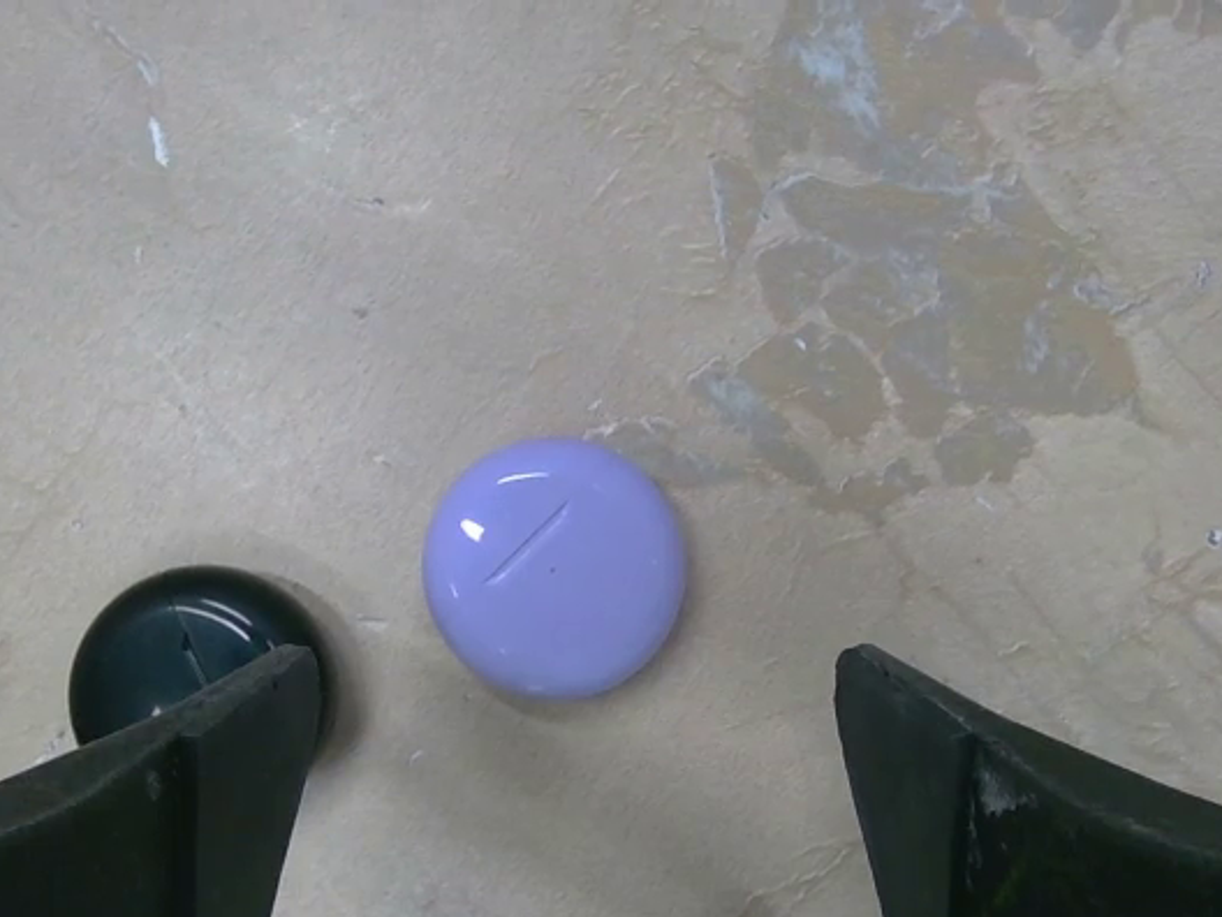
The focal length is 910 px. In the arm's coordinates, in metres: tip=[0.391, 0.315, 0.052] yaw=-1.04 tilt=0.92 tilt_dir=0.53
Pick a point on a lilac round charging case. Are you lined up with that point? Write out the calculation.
Lilac round charging case: pixel (554, 554)
Spot straight below the gripper: (575, 656)
Gap right in the image ≈ -0.004 m
Gap up in the image ≈ 0.019 m
Image right, in the arm's axes = (cos(yaw), sin(yaw)) = (cos(-1.04), sin(-1.04)) = (0.506, -0.862)
Image up, in the arm's axes = (-sin(yaw), cos(yaw)) = (0.862, 0.506)
Move = gap right × image right + gap up × image up = -0.004 × (0.506, -0.862) + 0.019 × (0.862, 0.506) = (0.014, 0.013) m
Target = tip + move = (0.391, 0.315) + (0.014, 0.013) = (0.405, 0.328) m
Length of the move = √(0.014² + 0.013²) = 0.019 m
Lined up (within 0.02 m)? 0.019 < 0.02, so yes
